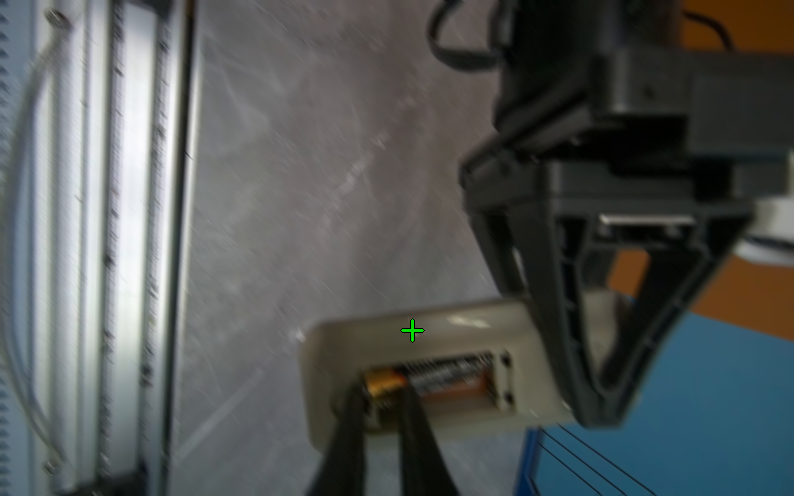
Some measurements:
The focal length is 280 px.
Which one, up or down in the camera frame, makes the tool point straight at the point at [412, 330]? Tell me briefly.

It has to go up to point at the point at [412, 330].

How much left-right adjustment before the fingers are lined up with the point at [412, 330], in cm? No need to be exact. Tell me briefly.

Should be 1 cm right.

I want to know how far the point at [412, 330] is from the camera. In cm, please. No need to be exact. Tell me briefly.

Maybe 10 cm.

